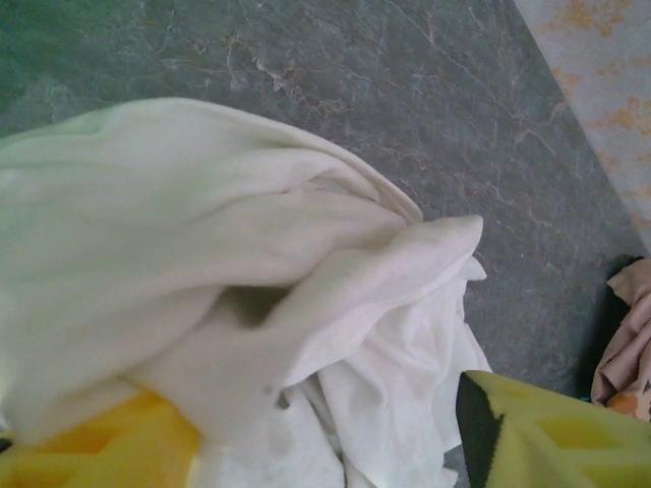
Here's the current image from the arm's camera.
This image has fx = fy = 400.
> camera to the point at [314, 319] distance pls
About 17.6cm from the camera.
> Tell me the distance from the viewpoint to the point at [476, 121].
I'd estimate 32.4cm.
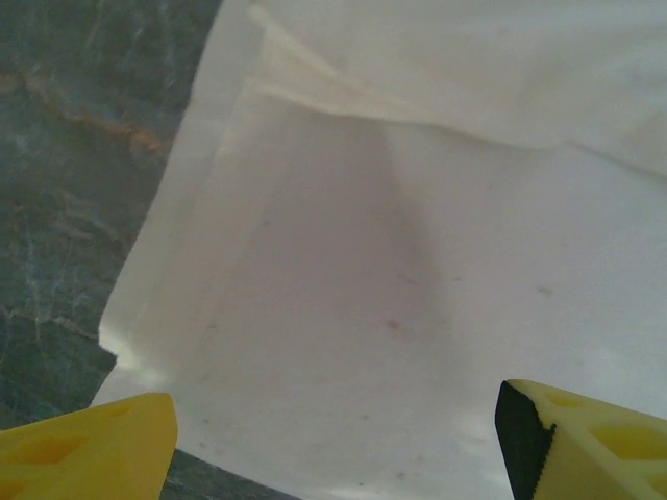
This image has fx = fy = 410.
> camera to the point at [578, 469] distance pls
About 6.4cm from the camera.
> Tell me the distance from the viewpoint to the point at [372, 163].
I'd estimate 12.4cm.
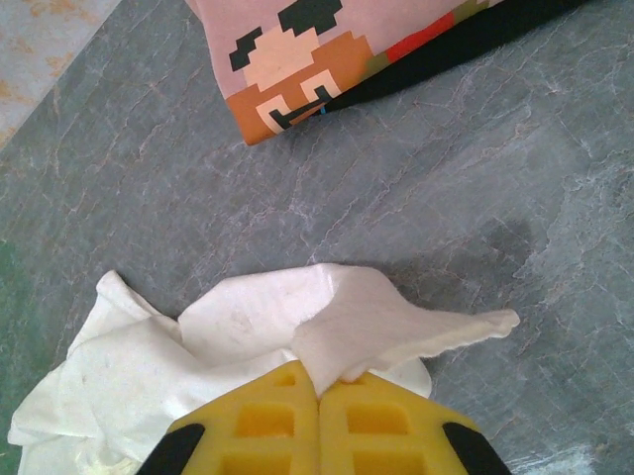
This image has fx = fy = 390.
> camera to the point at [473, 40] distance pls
About 24.5cm from the camera.
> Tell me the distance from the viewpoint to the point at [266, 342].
I'd estimate 30.4cm.
